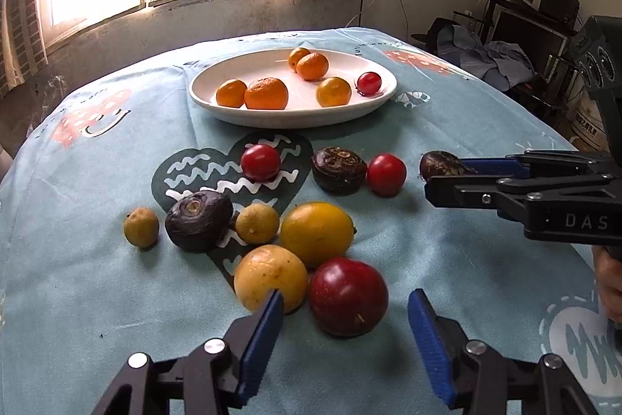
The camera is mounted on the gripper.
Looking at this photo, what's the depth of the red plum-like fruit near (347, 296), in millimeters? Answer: 121
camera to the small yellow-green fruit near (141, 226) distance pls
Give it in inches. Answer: 5.8
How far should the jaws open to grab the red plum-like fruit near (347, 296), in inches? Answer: 1.5
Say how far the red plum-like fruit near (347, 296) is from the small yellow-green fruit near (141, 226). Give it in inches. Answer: 5.6
